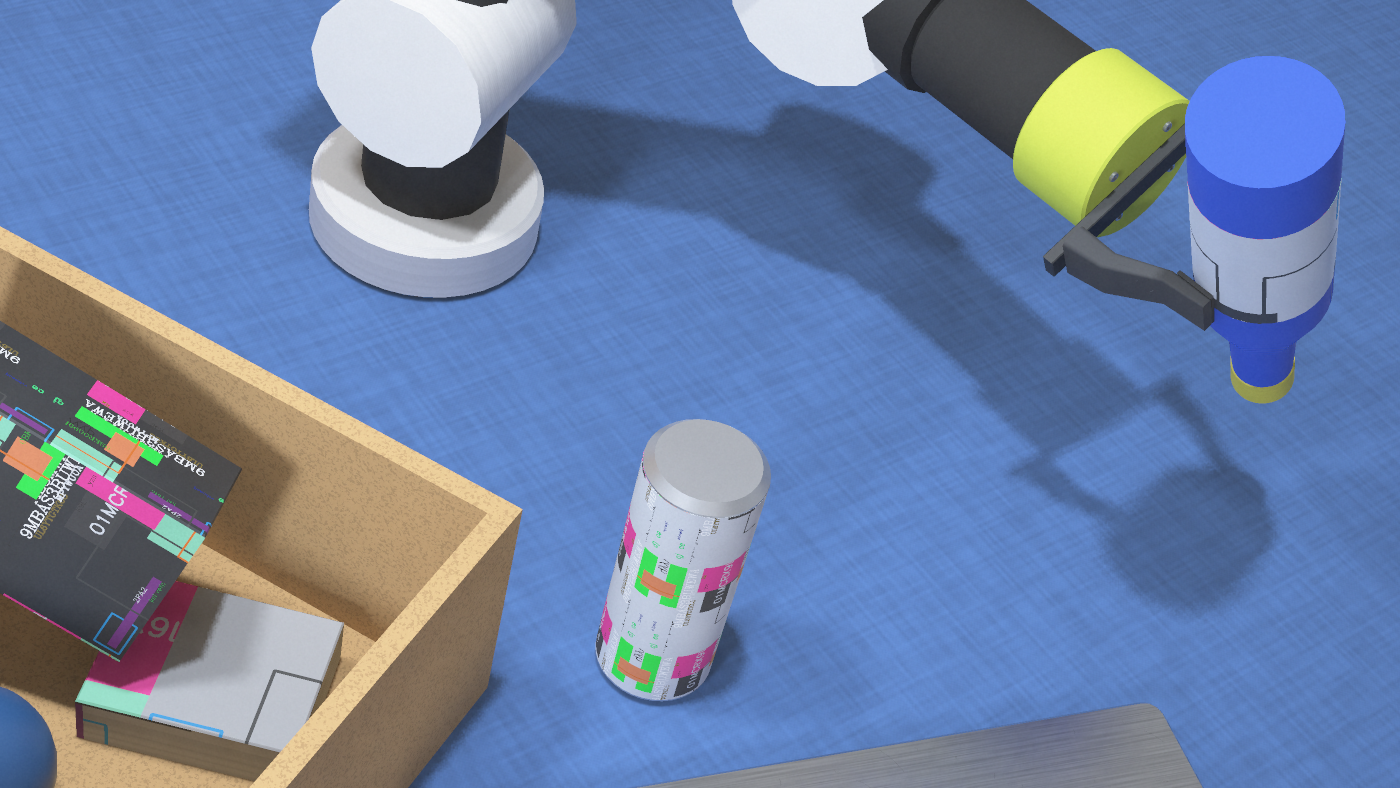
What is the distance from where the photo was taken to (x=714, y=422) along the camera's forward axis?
0.83m

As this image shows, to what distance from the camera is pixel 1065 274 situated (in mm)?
1162

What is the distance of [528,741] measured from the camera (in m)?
0.87

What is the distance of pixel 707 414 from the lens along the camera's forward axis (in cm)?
102.8

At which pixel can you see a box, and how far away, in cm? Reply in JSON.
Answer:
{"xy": [212, 682], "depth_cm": 82.5}

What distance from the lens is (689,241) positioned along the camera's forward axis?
1.12m

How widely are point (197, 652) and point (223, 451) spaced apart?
0.280 ft

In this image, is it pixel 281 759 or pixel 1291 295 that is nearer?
pixel 281 759

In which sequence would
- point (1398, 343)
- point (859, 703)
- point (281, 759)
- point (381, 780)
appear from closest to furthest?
point (281, 759)
point (381, 780)
point (859, 703)
point (1398, 343)

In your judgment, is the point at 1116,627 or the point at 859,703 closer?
the point at 859,703

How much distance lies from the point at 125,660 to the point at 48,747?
0.06 meters

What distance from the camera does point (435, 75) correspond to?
95.0 centimetres

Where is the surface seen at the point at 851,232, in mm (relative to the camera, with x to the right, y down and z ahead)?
(86, -92, 1151)

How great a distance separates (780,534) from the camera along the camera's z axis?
3.217ft

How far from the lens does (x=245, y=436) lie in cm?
84.3

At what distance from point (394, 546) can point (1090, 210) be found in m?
0.34

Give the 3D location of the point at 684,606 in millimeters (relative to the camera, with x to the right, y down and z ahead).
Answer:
(-6, 89, 845)

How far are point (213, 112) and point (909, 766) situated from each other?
0.53m
